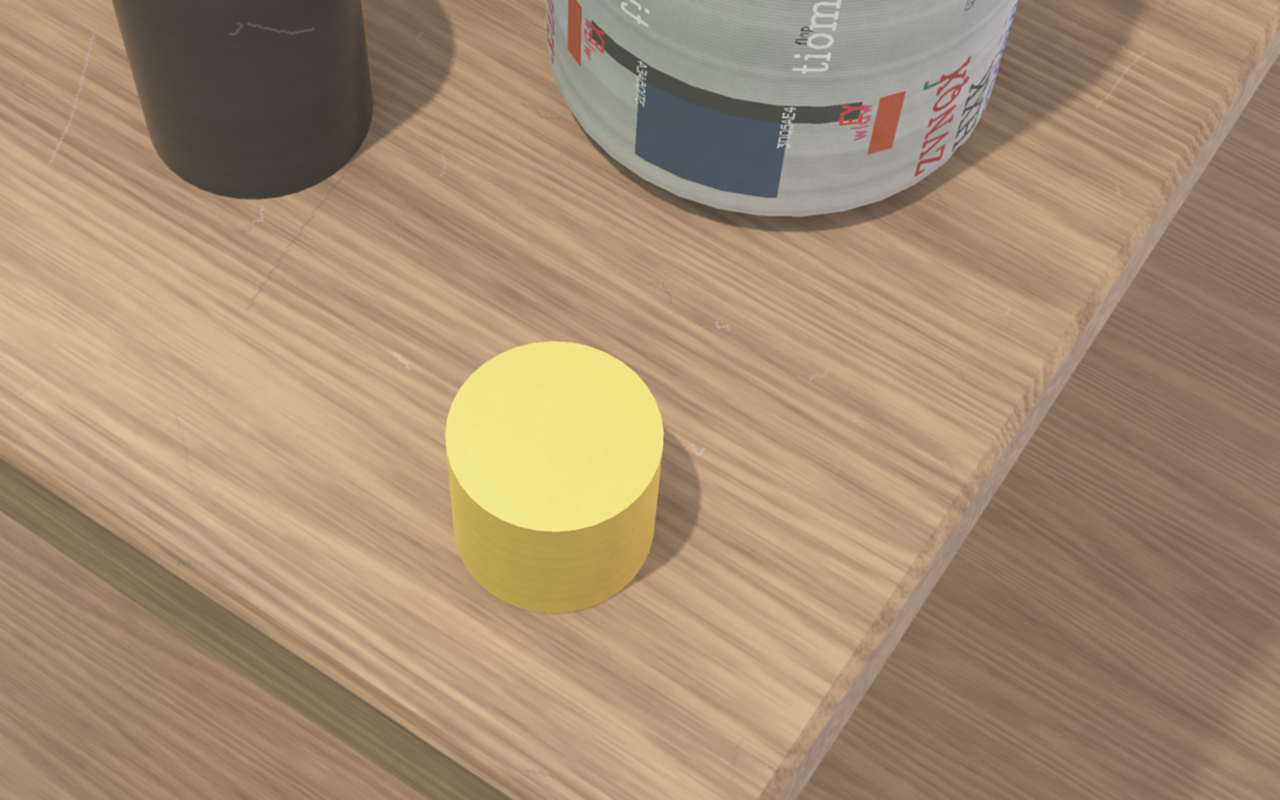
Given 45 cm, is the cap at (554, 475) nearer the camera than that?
Yes
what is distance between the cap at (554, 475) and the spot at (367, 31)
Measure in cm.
10.5
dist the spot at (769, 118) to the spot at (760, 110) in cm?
0.2
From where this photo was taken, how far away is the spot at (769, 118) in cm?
28.1
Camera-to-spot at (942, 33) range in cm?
27.4
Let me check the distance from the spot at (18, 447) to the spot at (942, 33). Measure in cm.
14.4
